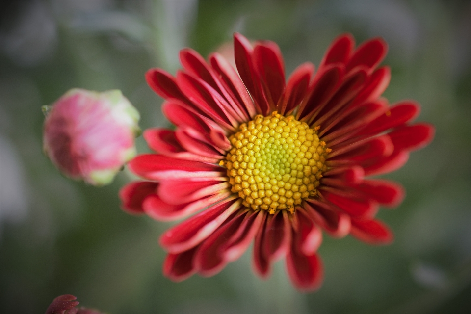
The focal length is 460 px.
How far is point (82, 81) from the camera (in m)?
0.104
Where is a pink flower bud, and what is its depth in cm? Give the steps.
Location: (91, 134)
Endpoints: (52, 162), (132, 105)
Apparent span = √((132 − 52)² + (162 − 105)²) = 98 px
Physical span ≈ 1.5 cm
Depth = focal length × physical span ÷ apparent span = 460 × 1.5 ÷ 98 = 7.0 cm
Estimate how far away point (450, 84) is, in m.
0.105
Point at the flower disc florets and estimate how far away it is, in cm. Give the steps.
Location: (275, 162)
Endpoints: (229, 181), (324, 142)
Apparent span = √((324 − 229)² + (181 − 142)²) = 103 px
Physical span ≈ 1.8 cm
Depth = focal length × physical span ÷ apparent span = 460 × 1.8 ÷ 103 = 8.0 cm
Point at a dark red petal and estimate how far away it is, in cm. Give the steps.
Location: (171, 167)
Endpoints: (128, 164), (221, 171)
Apparent span = √((221 − 128)² + (171 − 164)²) = 93 px
Physical span ≈ 1.5 cm
Depth = focal length × physical span ÷ apparent span = 460 × 1.5 ÷ 93 = 7.4 cm
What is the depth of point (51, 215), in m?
0.109
